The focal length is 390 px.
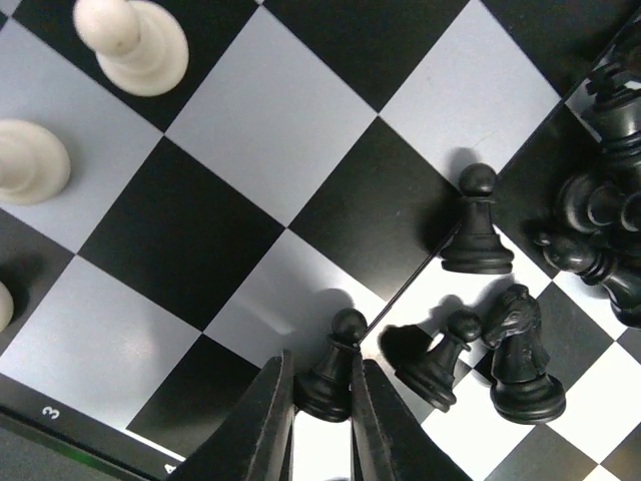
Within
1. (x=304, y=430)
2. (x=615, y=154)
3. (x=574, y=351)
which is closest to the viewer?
(x=304, y=430)

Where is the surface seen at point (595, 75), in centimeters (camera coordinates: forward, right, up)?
(8.7, 6.1, 3.8)

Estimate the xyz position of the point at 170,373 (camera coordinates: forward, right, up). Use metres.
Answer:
(0.092, -0.036, -0.031)

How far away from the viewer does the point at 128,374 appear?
3.57 inches

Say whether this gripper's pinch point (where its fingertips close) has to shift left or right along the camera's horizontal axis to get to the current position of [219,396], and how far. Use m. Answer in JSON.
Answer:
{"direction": "left", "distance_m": 0.026}

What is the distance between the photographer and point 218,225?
0.085m

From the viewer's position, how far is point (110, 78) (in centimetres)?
7.1

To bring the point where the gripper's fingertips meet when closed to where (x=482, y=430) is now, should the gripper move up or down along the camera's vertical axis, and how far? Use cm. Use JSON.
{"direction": "down", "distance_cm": 2.1}

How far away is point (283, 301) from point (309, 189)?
0.027 metres

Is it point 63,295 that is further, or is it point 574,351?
point 574,351

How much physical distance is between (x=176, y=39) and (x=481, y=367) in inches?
4.16

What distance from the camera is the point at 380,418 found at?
6.2cm

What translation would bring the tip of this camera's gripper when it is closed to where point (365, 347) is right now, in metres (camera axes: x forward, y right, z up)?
(0.003, 0.010, 0.007)

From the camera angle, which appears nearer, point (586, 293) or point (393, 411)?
point (393, 411)

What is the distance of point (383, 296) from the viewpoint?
9.6cm

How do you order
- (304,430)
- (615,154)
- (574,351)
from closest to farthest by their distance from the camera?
(304,430), (615,154), (574,351)

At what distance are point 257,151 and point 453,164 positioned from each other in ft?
0.145

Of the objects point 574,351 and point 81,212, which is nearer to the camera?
point 81,212

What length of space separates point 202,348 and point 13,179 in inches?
1.98

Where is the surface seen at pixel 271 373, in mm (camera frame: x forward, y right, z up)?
(79, -10, -26)

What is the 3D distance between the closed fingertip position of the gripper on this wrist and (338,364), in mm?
11

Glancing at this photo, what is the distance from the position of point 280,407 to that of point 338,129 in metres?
0.056

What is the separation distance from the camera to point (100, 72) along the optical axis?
0.241 feet

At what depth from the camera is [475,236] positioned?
0.085m

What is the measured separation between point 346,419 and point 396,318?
0.040 meters

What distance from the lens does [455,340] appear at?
94 mm

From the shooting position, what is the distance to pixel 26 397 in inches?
3.49
